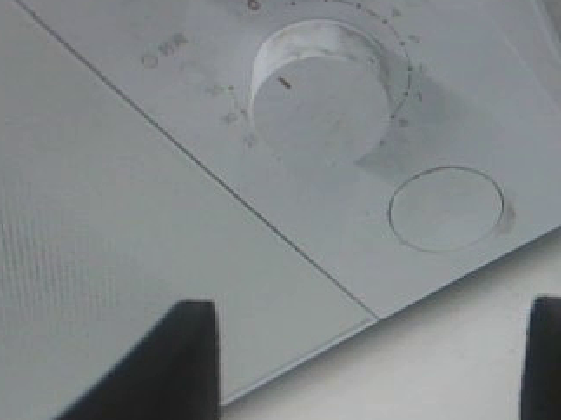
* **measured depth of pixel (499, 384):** 27.2 centimetres.
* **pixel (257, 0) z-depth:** 21.8 centimetres.
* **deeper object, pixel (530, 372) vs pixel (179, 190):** Pixel (179, 190).
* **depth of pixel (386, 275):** 28.4 centimetres.
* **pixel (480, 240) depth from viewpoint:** 27.2 centimetres.
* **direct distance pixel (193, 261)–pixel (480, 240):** 9.1 centimetres.
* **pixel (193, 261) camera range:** 28.3 centimetres.
